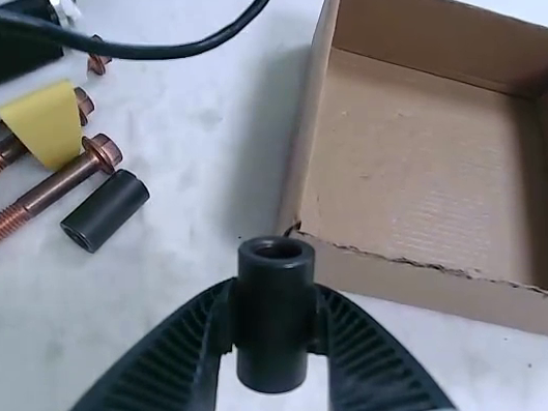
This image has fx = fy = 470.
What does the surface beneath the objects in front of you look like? A whitish, slightly marked tabletop
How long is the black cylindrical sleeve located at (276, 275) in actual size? Best guess, 0.043 m.
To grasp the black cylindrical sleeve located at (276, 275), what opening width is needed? It measures about 0.022 m.
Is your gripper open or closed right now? Closed around an object
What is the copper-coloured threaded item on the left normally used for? It is a bolt, used to fasten parts together.
